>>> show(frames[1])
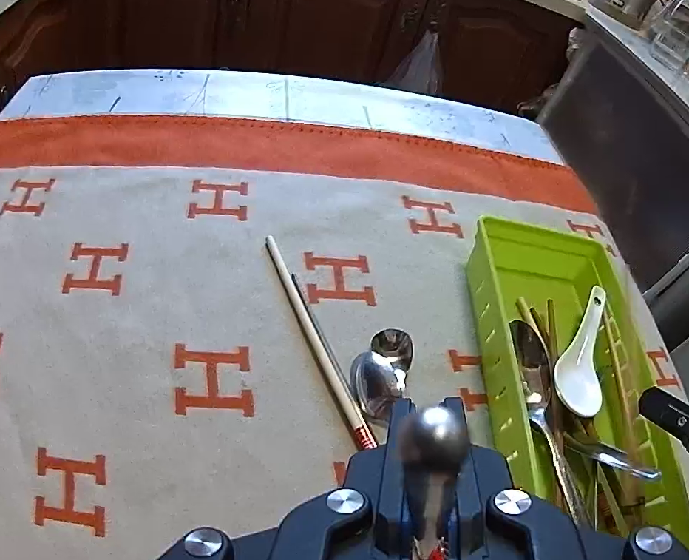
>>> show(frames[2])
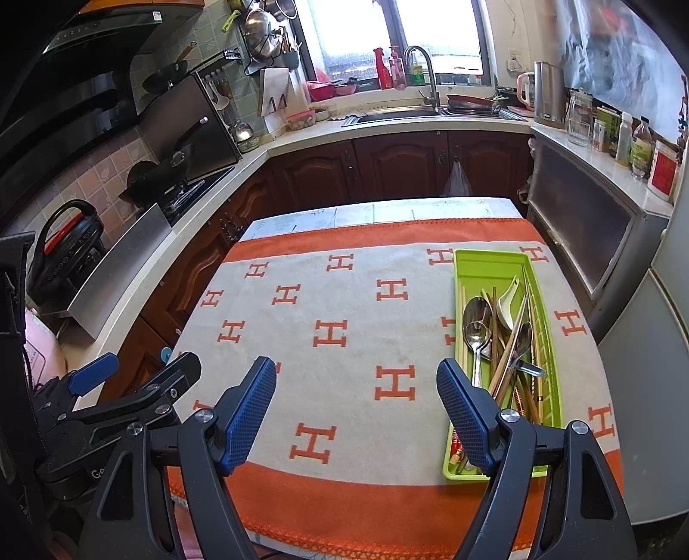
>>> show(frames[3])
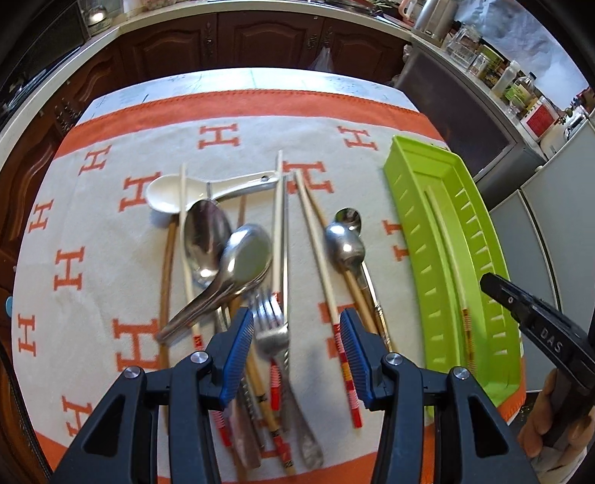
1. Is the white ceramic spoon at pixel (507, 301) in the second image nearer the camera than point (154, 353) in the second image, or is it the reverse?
The white ceramic spoon at pixel (507, 301) in the second image
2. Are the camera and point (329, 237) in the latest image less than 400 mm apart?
Yes
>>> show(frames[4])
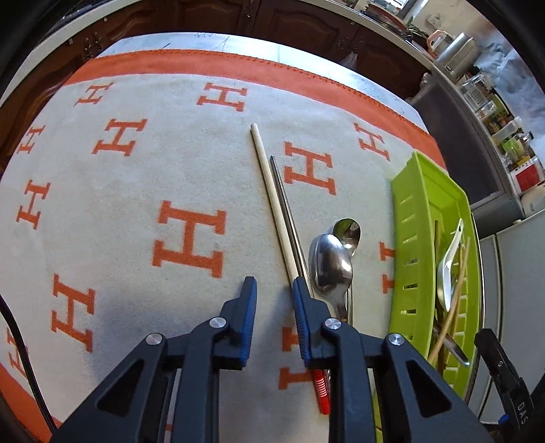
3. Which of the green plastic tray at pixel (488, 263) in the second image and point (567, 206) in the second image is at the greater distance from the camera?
Point (567, 206) in the second image
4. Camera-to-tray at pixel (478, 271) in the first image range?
312 mm
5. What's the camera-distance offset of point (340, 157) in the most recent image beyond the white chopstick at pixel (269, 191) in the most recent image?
35 mm
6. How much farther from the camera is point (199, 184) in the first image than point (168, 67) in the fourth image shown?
174 mm
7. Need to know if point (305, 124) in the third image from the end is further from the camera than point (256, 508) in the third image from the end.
Yes
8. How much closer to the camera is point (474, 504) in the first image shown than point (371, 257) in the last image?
83 mm
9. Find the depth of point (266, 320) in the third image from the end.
403 mm
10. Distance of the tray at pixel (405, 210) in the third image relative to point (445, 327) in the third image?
123 mm
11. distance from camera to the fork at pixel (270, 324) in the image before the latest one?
154 mm
